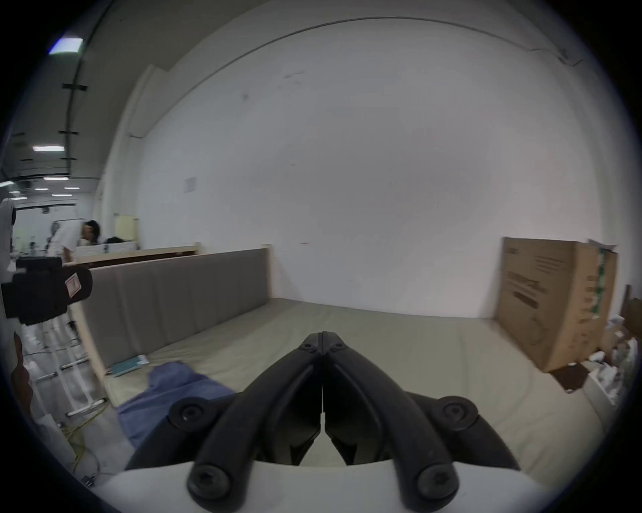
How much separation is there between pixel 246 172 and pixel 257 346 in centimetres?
125.4

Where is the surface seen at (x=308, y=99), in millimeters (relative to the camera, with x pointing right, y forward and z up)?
(-90, 1093, 1170)

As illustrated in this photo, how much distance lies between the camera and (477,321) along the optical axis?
0.810 meters

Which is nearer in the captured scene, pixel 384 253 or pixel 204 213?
pixel 384 253

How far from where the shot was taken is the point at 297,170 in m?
1.182

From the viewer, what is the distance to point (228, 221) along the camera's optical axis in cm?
143.4

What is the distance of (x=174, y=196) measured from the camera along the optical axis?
1743 mm

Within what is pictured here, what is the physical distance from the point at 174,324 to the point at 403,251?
3.925 feet

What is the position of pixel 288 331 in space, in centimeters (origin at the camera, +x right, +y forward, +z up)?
(-15.2, 83.0, -34.5)

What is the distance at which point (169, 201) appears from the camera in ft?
5.903

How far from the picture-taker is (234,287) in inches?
38.12

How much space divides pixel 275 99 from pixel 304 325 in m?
1.687

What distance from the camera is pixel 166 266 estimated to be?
600 mm

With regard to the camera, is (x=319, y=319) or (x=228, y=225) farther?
(x=228, y=225)

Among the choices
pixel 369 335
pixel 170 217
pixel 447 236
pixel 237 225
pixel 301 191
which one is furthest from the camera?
pixel 170 217

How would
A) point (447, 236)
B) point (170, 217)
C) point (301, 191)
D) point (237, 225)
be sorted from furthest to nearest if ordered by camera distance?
point (170, 217)
point (237, 225)
point (301, 191)
point (447, 236)

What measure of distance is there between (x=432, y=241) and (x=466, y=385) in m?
0.763

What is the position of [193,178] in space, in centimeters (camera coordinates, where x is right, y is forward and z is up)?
(-133.5, 158.7, 82.4)

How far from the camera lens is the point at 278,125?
1.195m

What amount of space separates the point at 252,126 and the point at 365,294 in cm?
156.6

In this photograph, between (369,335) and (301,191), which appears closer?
(369,335)

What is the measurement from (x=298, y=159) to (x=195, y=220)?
1.213 metres

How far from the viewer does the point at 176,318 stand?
0.627 metres
